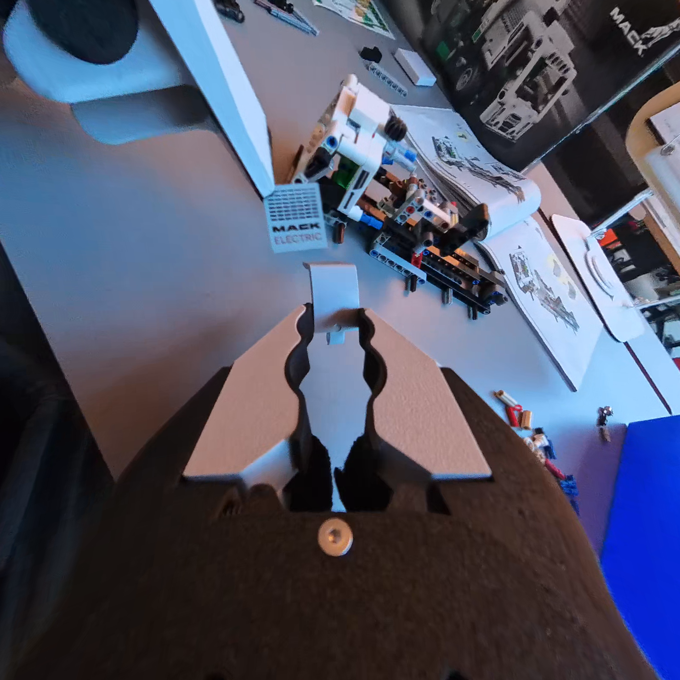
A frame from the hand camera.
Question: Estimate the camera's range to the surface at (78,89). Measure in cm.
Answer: Looks like 9cm.

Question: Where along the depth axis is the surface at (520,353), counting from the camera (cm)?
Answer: Roughly 28cm.

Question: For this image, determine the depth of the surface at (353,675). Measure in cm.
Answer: I'd say 4cm.

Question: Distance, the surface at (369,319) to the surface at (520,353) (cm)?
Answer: Looks like 23cm.

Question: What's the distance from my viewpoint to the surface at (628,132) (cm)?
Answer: 36cm or so.

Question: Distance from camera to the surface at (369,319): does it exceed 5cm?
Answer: Yes

